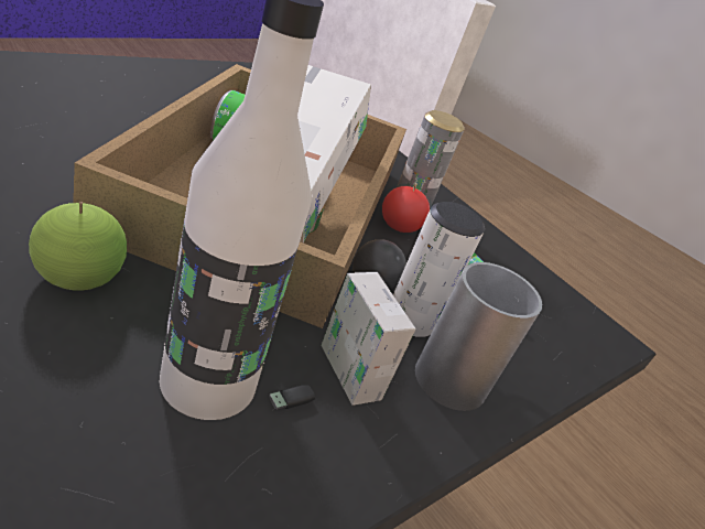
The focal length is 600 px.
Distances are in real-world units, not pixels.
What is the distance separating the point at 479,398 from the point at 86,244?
0.36 meters

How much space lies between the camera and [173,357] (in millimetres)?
428

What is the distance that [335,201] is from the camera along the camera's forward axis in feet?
2.53

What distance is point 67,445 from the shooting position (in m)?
0.40

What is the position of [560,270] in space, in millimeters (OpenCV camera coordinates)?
(818, 24, 2355)

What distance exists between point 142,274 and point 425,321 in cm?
27.2

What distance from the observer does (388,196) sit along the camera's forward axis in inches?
29.23

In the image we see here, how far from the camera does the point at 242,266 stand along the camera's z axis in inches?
14.49

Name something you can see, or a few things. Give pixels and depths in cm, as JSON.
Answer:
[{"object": "can", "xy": [437, 263], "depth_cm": 54.5}, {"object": "bottle", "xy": [242, 228], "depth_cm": 35.2}, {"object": "ball", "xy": [381, 261], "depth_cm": 60.5}]

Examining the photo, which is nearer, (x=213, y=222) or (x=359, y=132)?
(x=213, y=222)

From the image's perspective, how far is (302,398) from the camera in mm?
484

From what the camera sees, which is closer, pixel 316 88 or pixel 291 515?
pixel 291 515

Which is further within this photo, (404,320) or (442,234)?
(442,234)

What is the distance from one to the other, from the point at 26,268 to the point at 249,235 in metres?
0.28

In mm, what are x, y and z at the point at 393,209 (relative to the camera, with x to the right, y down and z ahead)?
(50, -67, 730)

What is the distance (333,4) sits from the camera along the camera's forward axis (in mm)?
2390

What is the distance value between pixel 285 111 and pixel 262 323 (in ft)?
0.49

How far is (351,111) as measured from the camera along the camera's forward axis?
2.134 feet
